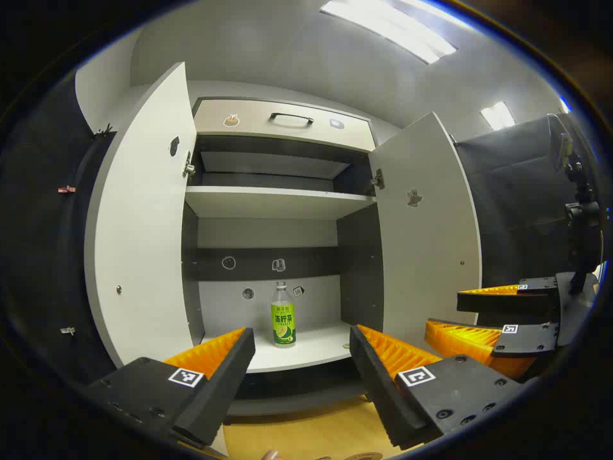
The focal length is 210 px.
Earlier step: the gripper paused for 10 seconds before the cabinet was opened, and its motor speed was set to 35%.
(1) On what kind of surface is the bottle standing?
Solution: It is standing on a white shelf inside an open cabinet.
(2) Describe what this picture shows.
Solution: A fisheye view shows a gripper with orange-padded fingers facing an open cabinet that has a green-labelled bottle on its lower shelf.
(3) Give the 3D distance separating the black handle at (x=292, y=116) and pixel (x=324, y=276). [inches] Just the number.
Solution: 23.7
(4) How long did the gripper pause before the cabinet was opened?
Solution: The gripper paused for 10 seconds.
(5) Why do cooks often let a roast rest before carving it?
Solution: Resting helps the meat hold on to its juices when it is cut.
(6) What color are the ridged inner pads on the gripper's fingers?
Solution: Orange
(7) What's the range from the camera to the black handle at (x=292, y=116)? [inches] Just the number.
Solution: 19.2
